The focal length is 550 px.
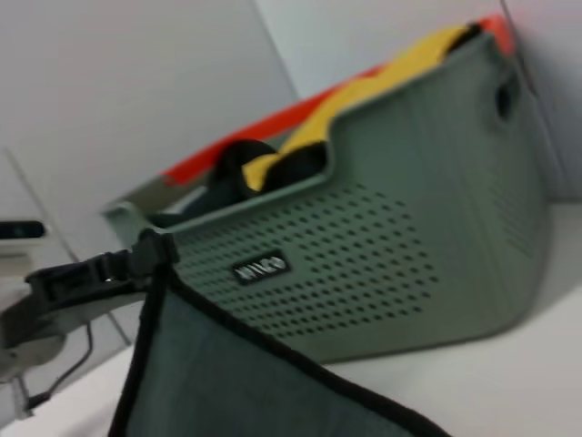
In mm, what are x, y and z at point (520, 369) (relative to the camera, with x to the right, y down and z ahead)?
(141, 94, 352)

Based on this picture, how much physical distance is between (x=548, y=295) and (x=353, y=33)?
426mm

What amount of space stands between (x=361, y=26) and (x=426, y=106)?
39.4cm

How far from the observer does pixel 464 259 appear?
1.207ft

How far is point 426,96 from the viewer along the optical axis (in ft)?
1.06

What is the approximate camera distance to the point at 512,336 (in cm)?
38.4

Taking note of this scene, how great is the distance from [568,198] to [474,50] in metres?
0.26

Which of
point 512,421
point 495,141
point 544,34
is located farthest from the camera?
point 544,34

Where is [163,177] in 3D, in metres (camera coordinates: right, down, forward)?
(-0.144, -0.045, 0.595)

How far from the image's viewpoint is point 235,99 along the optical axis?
810mm

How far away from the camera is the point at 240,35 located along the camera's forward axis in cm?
81.2

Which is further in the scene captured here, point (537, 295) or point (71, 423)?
point (71, 423)

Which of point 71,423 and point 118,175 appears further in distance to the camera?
point 118,175

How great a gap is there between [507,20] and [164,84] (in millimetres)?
453

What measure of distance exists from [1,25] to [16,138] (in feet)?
0.44

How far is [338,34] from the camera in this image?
723mm

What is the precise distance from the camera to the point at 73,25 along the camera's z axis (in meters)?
0.70

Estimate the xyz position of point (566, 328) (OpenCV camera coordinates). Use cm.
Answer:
(17.8, 7.2, 36.9)

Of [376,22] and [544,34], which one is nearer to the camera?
[544,34]

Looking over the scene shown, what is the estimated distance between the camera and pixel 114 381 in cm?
63.6

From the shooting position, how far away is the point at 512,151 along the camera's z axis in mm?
413

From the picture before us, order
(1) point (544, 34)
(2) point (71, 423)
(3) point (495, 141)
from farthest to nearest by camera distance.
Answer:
(2) point (71, 423) > (1) point (544, 34) > (3) point (495, 141)
